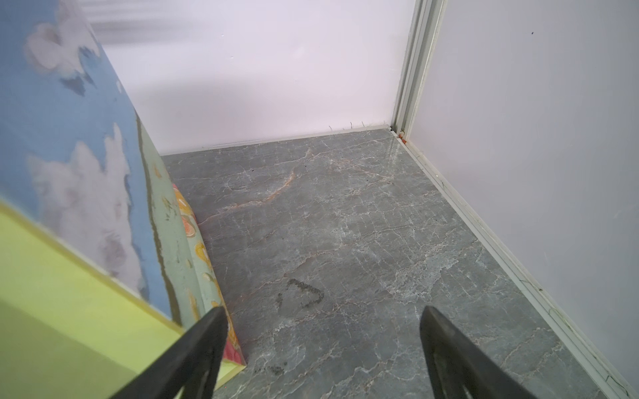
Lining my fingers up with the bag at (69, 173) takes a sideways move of 9.2 cm to the left.
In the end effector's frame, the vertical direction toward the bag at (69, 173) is up.
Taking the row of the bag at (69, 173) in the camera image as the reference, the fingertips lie below it.
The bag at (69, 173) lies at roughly 8.3 cm from the camera.
